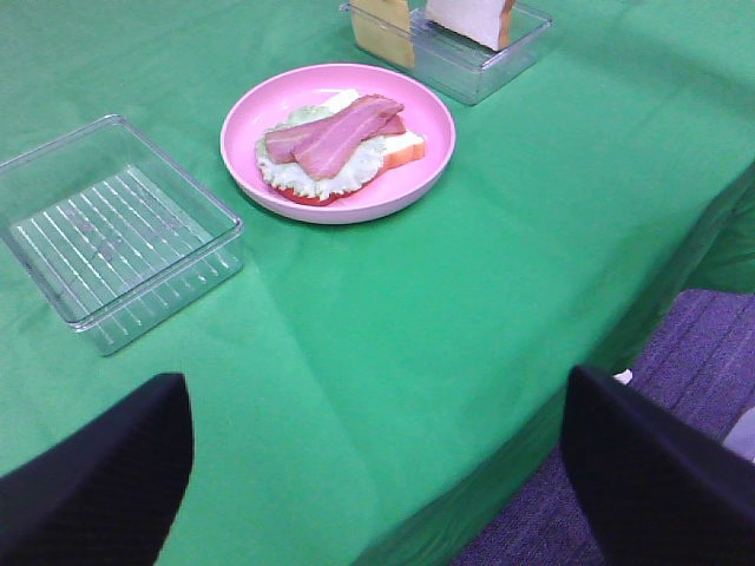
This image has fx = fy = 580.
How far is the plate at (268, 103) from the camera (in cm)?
51.5
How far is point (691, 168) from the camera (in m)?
0.539
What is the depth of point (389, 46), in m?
0.636
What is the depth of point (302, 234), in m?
0.486
